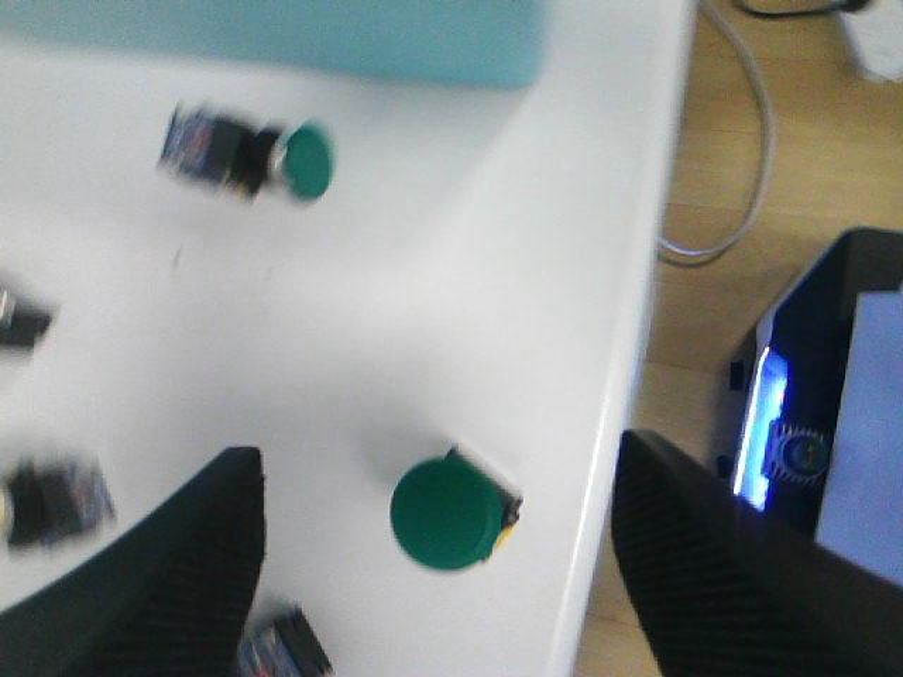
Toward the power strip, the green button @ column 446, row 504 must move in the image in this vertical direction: up.
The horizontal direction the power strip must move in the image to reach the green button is left.
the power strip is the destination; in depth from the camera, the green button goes farther
